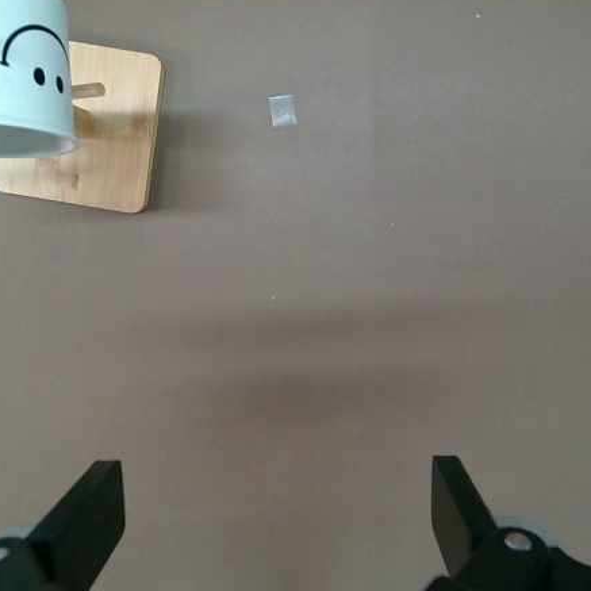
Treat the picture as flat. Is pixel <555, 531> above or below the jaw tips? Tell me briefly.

Pixel <555, 531> appears below the jaw tips in the picture.

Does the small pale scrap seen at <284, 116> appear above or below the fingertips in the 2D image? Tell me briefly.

The small pale scrap seen at <284, 116> appears above the fingertips in the 2D image.

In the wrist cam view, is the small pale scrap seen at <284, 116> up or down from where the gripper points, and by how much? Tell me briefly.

A correction of 187 mm up.

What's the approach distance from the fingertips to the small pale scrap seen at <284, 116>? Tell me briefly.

Roughly 385 mm ahead of the tips.

